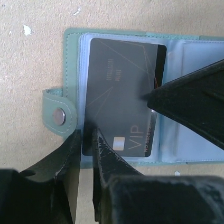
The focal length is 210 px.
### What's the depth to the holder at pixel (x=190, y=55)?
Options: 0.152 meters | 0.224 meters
0.152 meters

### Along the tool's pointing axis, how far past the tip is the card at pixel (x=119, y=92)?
0.022 meters

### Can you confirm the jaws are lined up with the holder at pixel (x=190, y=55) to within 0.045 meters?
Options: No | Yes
No

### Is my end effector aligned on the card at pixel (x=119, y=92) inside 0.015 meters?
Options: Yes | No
No

